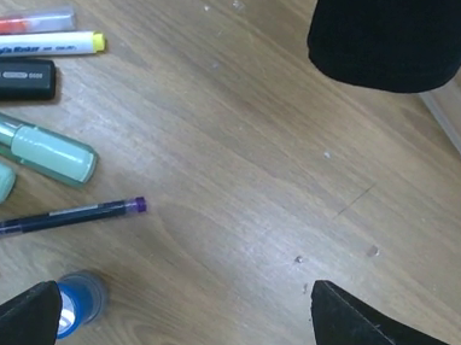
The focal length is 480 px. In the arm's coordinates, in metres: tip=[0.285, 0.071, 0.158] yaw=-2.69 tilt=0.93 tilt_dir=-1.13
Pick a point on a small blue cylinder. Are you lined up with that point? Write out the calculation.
Small blue cylinder: pixel (82, 288)
Spot straight below the gripper: (189, 277)
Error right in the picture ≈ -0.057 m
Error up in the picture ≈ -0.005 m
Picture right, in the arm's axes = (cos(yaw), sin(yaw)) = (cos(-2.69), sin(-2.69)) = (-0.900, -0.436)
Picture up, in the arm's axes = (-sin(yaw), cos(yaw)) = (0.436, -0.900)
Move = error right * picture right + error up * picture up = -0.057 * (-0.900, -0.436) + (-0.005) * (0.436, -0.900) = (0.049, 0.029) m
Target = tip + move = (0.285, 0.071) + (0.049, 0.029) = (0.334, 0.100) m
Distance to move = sqrt(0.049^2 + 0.029^2) = 0.057 m
Lined up (within 0.02 m)? 0.057 >= 0.02, so no
